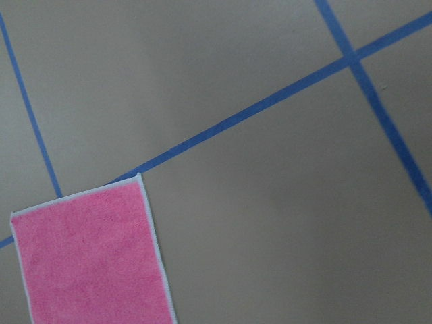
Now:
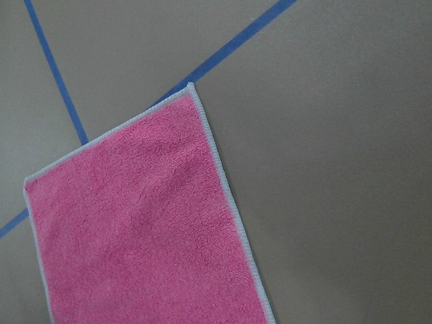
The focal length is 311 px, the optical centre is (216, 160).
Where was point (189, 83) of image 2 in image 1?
[138, 173]
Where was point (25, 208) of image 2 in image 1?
[12, 235]
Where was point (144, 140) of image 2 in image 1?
[103, 207]
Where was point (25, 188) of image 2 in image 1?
[11, 221]
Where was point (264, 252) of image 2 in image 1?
[180, 302]
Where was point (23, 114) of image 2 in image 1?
[8, 160]
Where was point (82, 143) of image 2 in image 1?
[56, 193]
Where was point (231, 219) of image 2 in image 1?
[160, 277]
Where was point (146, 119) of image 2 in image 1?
[105, 192]
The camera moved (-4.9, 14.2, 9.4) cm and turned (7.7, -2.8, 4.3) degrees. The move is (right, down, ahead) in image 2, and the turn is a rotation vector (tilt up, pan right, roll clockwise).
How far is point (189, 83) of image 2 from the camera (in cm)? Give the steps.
In image 1: (138, 173)
Lens distortion: small
With the camera's turn undone = (138, 173) rotated by (-7.7, 2.8, -4.3) degrees = (156, 220)
Shift in y = 220 - 83 = 137 px
Pixels from centre = 220 - 160 = 60 px
Depth = (focal length * move down - pixels from centre * move ahead) / shift = (311 * 14.2 - 60 * 9.4) / 137 = (4416.2 - 564) / 137 = 3852.2 / 137 = 28.1 cm
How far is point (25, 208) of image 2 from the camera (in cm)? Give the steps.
In image 1: (12, 235)
Lens distortion: small
With the camera's turn undone = (12, 235) rotated by (-7.7, 2.8, -4.3) degrees = (32, 293)
Shift in y = 293 - 208 = 85 px
Pixels from centre = 293 - 160 = 133 px
Depth = (focal length * move down - pixels from centre * move ahead) / shift = (311 * 14.2 - 133 * 9.4) / 85 = (4416.2 - 1250.2) / 85 = 3166 / 85 = 37.2 cm
